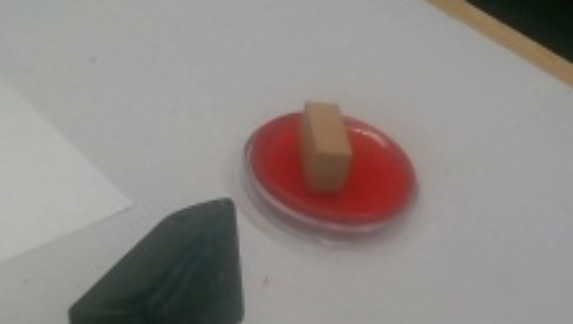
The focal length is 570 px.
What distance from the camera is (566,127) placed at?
1.185 feet

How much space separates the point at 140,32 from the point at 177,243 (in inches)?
11.12

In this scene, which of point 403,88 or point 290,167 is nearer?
point 290,167

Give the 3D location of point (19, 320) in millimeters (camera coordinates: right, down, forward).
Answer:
(-82, 50, 191)

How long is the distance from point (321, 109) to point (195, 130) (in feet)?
0.22

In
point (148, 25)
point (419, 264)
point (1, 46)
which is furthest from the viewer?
point (148, 25)

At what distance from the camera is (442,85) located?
0.37 meters

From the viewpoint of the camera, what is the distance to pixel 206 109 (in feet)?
0.98

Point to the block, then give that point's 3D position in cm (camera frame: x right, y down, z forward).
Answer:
(324, 146), at (1.6, -0.6, 23.0)

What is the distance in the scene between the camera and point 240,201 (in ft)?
0.82

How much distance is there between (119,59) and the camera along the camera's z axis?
1.050ft

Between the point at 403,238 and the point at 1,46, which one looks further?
the point at 1,46

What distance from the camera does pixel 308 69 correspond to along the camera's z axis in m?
0.35

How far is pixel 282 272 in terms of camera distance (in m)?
0.22

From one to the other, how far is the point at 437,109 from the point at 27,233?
9.04 inches

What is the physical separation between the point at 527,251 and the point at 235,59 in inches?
7.65

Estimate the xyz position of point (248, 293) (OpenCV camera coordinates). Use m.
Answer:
(-0.013, 0.048, 0.212)

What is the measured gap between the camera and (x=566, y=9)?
1.65m
